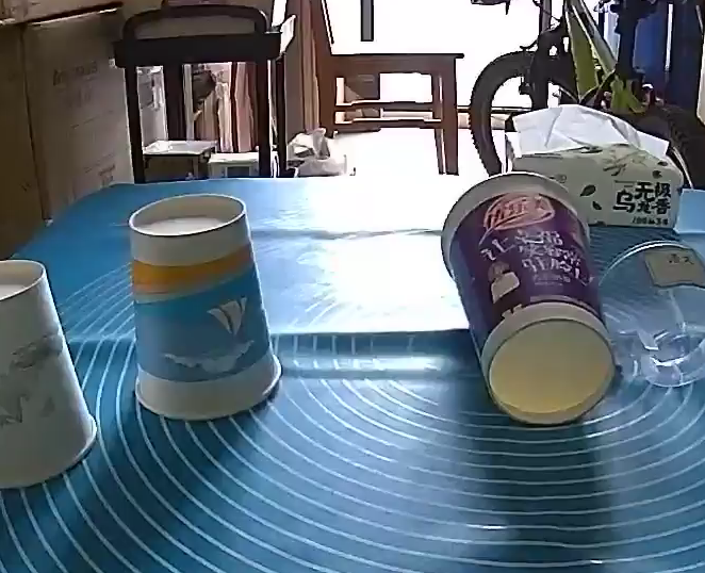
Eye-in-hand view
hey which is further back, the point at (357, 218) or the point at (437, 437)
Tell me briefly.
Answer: The point at (357, 218) is the more distant one.
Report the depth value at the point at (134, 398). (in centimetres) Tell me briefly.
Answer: Somewhere near 35.4 centimetres.
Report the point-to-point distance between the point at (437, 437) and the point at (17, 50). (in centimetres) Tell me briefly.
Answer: Close to 73.6 centimetres.
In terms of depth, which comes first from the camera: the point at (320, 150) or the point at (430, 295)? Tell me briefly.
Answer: Looks like the point at (430, 295).
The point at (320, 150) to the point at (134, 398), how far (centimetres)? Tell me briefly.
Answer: Best guess: 157.2 centimetres.
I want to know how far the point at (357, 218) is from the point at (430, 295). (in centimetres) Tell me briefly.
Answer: Close to 15.1 centimetres.
